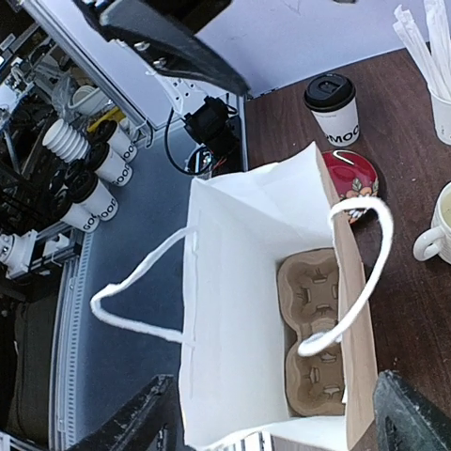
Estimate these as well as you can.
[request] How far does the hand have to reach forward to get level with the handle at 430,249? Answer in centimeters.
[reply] around 28.9 centimeters
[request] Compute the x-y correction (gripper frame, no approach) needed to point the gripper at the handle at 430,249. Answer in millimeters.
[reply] right 215 millimeters, down 106 millimeters
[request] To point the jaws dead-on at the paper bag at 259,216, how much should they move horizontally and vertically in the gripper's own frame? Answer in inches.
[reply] left 0.6 inches, down 1.3 inches
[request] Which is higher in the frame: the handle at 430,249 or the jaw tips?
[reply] the handle at 430,249
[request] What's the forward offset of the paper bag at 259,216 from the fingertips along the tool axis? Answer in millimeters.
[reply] around 227 millimeters
